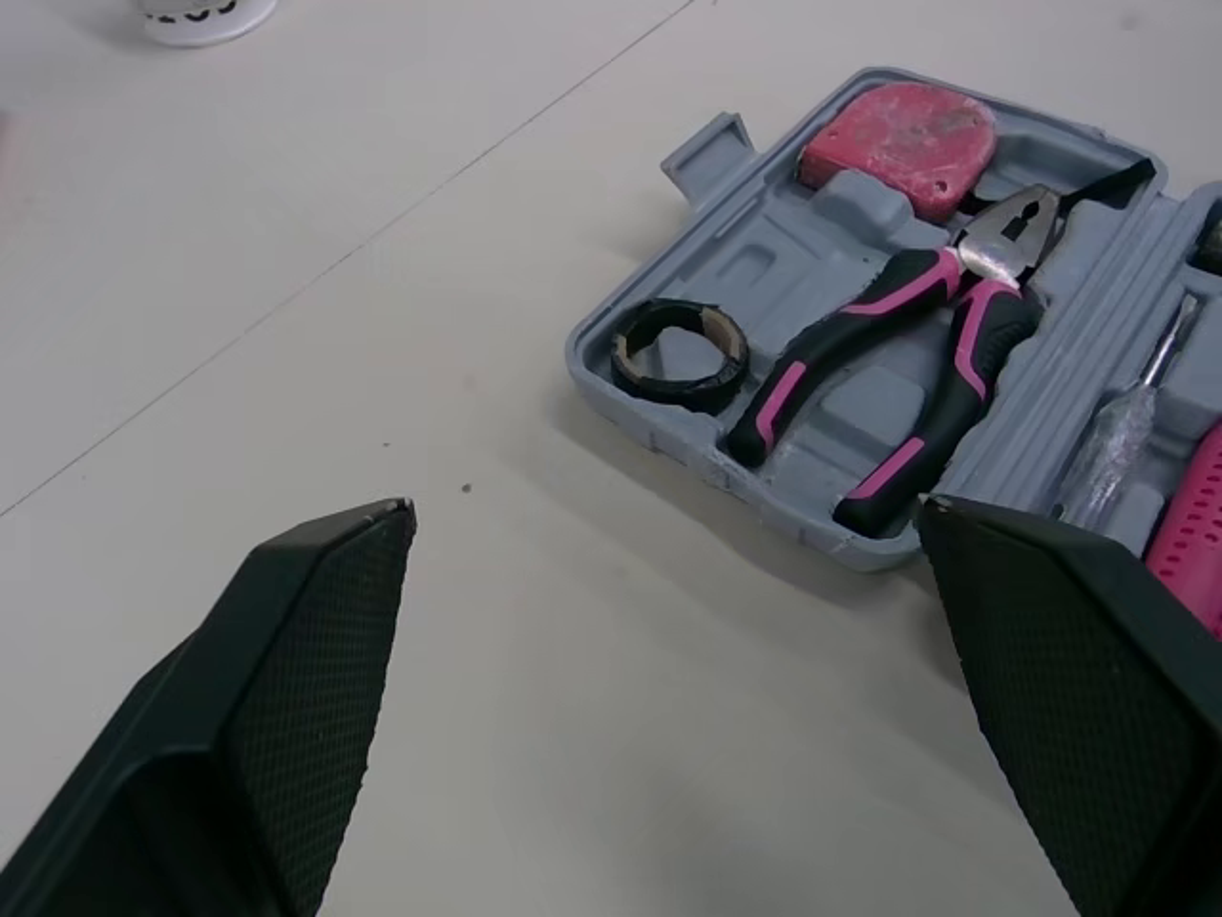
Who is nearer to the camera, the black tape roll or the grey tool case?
The closer one is the black tape roll.
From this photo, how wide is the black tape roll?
I'd estimate 1.6 inches.
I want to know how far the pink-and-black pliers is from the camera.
Maybe 9.6 inches.
